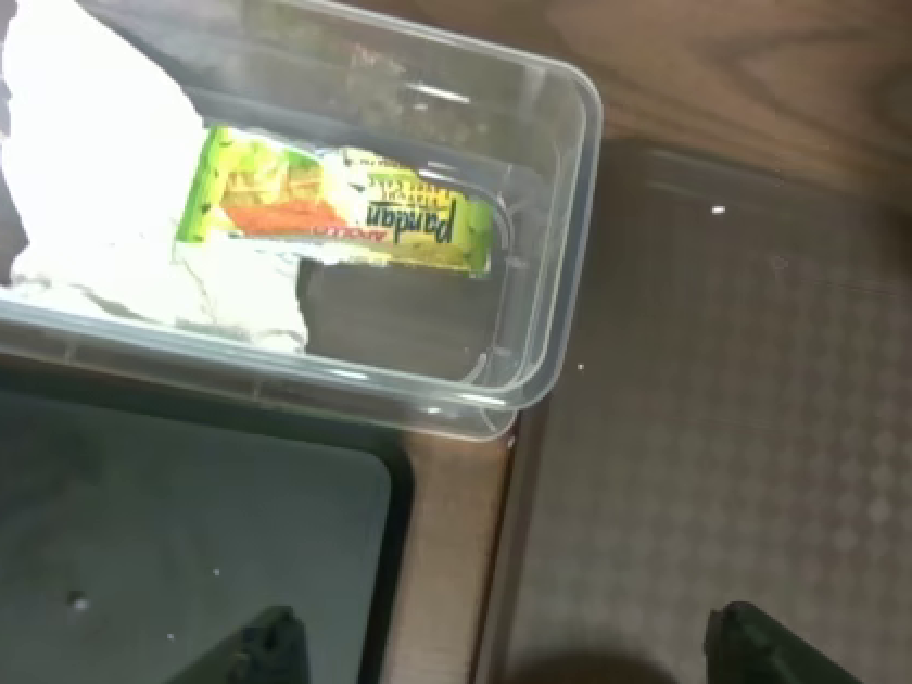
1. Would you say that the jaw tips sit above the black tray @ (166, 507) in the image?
No.
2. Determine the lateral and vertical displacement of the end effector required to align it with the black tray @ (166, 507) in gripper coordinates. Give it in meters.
Shift 0.150m to the left and 0.112m down.
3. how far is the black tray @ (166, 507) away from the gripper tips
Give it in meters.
Looks like 0.266m.
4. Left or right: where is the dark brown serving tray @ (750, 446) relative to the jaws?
Right for the dark brown serving tray @ (750, 446).
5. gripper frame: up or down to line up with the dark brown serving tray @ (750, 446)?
You'd move down.
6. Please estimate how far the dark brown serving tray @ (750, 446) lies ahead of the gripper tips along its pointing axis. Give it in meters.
Still 0.239m.
